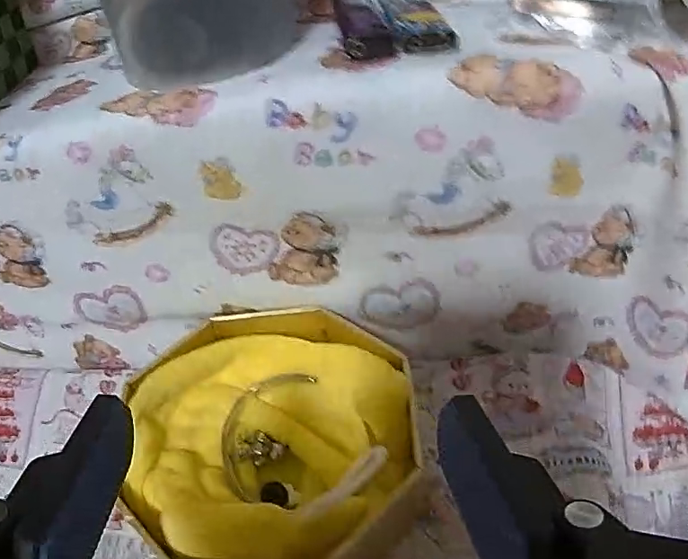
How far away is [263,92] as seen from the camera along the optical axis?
0.604ft

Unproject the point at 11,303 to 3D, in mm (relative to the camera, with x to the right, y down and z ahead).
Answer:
(-166, 13, 240)

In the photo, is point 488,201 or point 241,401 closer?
point 488,201

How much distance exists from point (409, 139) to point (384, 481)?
0.12 m

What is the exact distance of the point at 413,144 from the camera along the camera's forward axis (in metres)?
0.19

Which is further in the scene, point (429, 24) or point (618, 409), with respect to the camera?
point (618, 409)

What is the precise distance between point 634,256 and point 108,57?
0.28 meters

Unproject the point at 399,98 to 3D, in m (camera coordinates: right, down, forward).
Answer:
(0.020, -0.062, 0.182)

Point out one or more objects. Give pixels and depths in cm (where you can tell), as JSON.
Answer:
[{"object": "thin bangle", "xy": [260, 418]}, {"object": "octagonal gold box", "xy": [368, 553], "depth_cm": 17.5}]

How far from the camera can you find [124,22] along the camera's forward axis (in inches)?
7.27

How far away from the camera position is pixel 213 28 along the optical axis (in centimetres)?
18.6

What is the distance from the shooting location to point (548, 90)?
0.586ft

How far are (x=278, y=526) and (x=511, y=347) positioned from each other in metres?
0.15

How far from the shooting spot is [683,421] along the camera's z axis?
0.23m

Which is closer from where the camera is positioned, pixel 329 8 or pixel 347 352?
pixel 347 352

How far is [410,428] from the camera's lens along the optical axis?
19.2 cm

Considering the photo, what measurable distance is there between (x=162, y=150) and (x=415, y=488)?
0.15 meters

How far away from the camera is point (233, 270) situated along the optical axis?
0.23m
